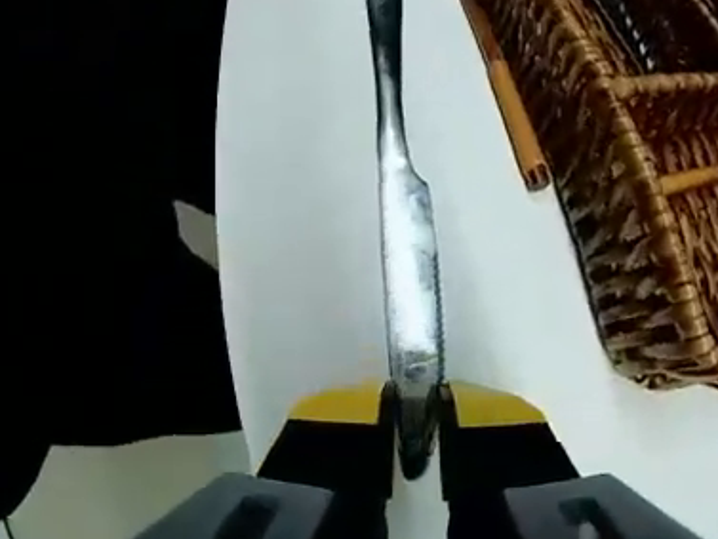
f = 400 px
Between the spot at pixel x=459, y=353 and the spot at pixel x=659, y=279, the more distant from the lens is the spot at pixel x=459, y=353.
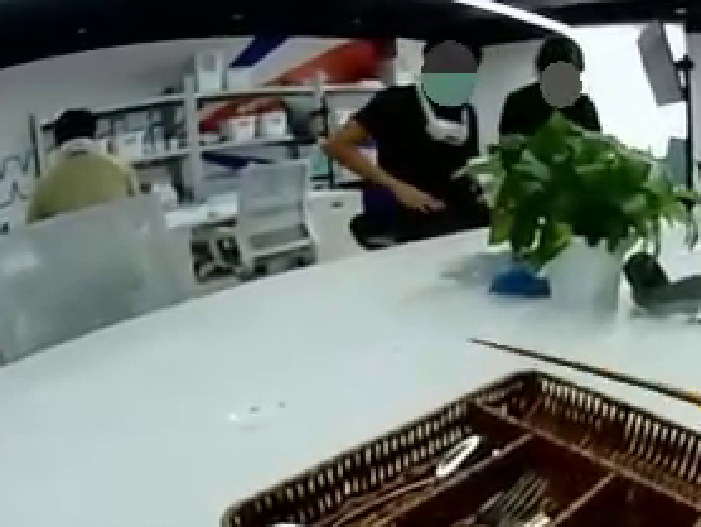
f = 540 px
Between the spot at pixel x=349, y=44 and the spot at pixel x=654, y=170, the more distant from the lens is the spot at pixel x=349, y=44.
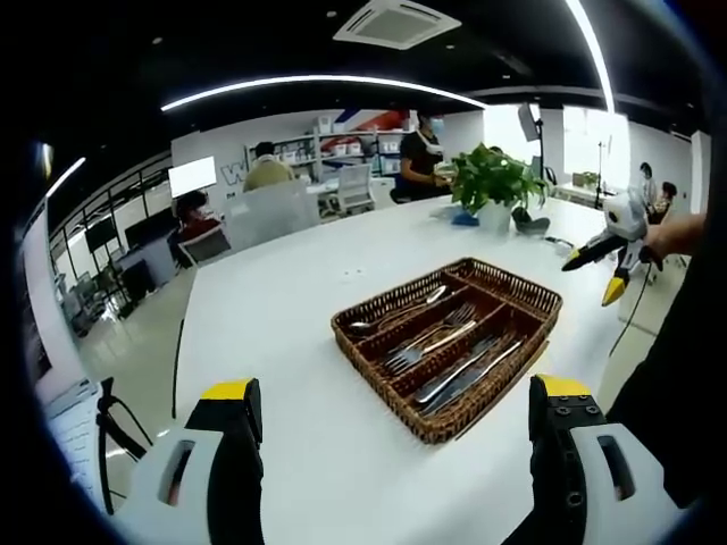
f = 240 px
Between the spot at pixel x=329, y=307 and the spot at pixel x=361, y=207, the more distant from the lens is the spot at pixel x=361, y=207.
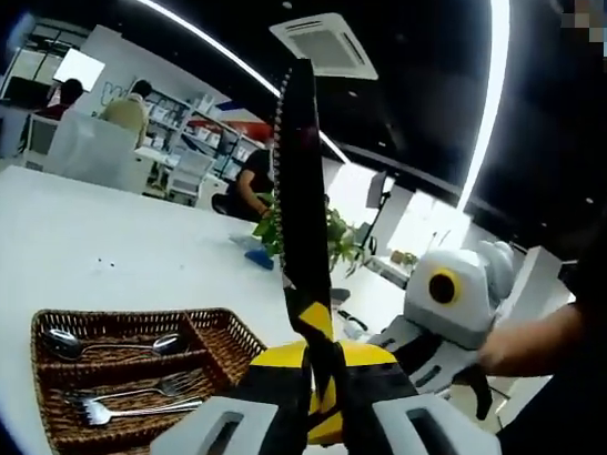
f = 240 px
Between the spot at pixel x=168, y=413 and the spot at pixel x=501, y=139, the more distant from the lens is the spot at pixel x=501, y=139.
